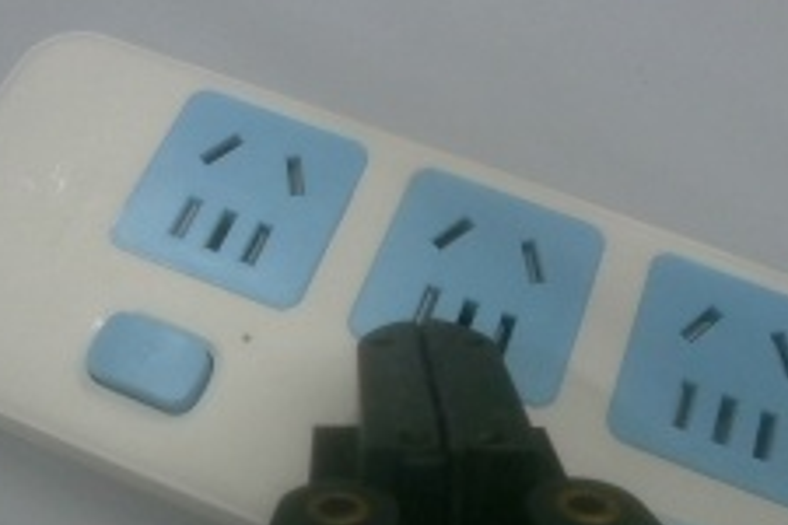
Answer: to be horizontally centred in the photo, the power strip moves right.
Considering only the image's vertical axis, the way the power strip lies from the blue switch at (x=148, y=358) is up.
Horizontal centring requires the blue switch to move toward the right.
